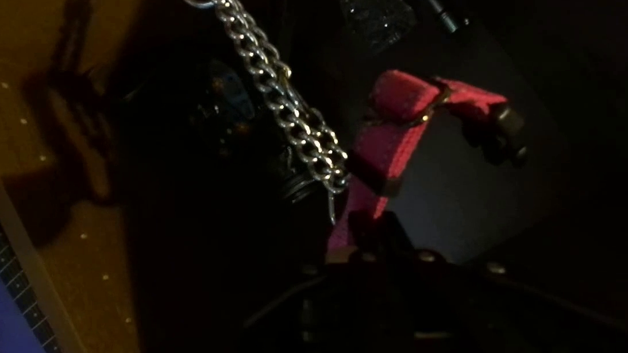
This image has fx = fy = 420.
deeper object, the surface at (476, 213) vs the surface at (248, 110) = the surface at (476, 213)
depth excess of the surface at (554, 33) over the surface at (29, 58) = 0.125m
distance camera to the surface at (105, 208) = 0.308m
sensor-to-surface at (527, 55) distance = 0.482m
the surface at (590, 35) depth = 0.416m
